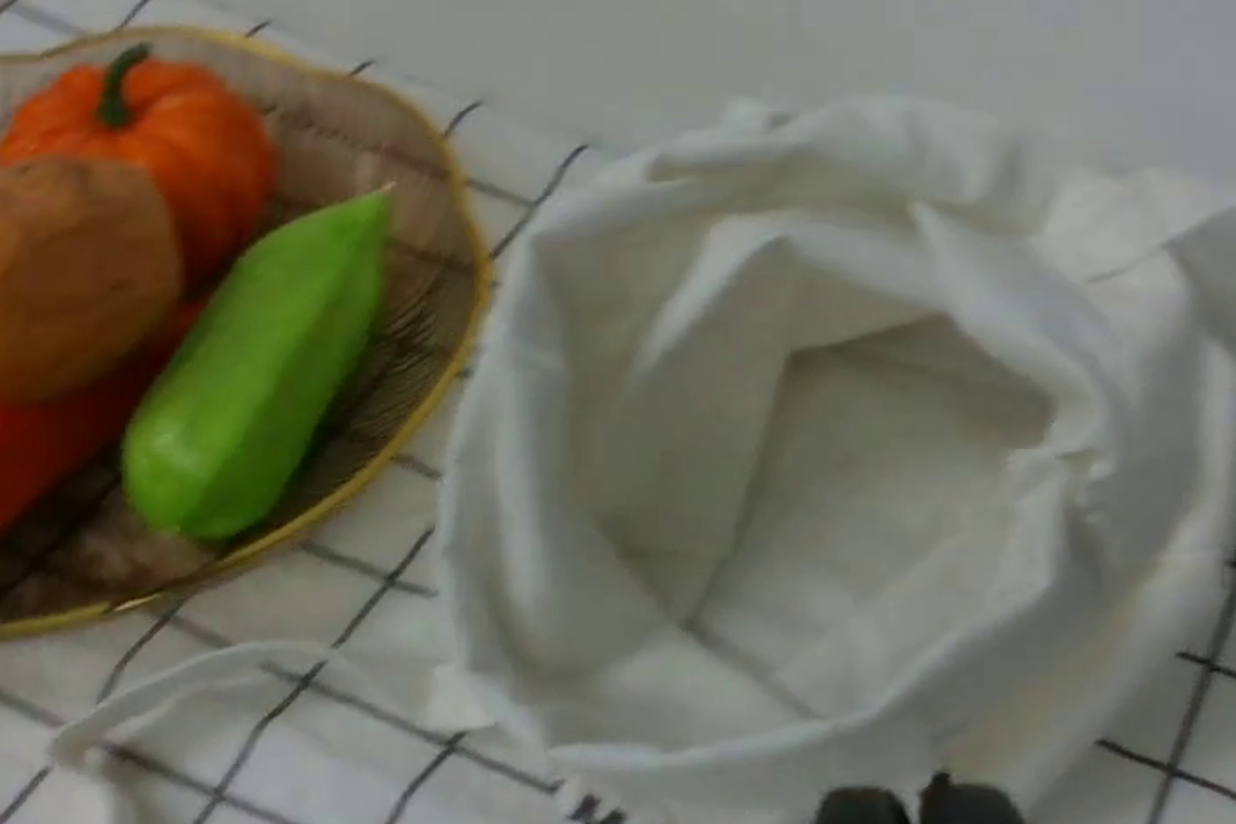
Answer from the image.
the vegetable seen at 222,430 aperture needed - 4 cm
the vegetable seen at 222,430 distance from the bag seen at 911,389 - 21 cm
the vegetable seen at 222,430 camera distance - 45 cm
